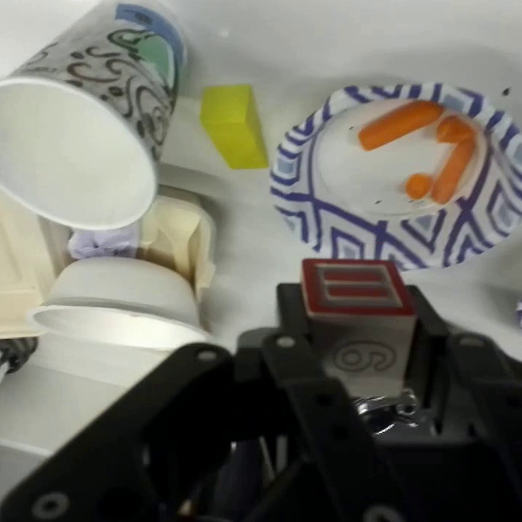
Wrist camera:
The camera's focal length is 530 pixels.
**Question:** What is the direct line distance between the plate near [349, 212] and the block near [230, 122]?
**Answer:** ~11.3 centimetres.

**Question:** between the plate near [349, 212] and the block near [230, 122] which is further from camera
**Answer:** The plate.

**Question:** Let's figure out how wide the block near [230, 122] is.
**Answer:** ~3.4 centimetres.

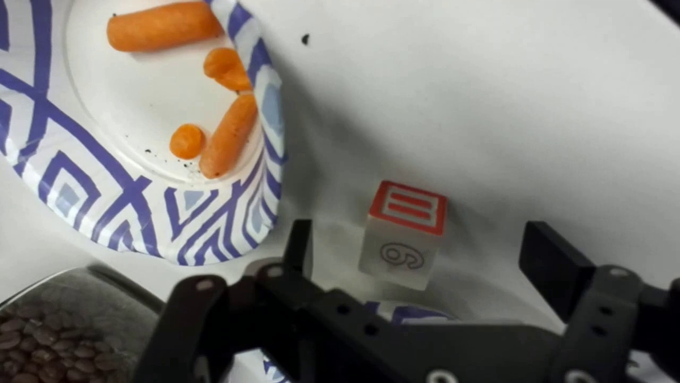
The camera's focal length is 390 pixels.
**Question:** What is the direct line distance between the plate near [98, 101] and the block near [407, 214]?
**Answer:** ~16.2 centimetres.

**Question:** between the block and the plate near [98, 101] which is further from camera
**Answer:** The plate.

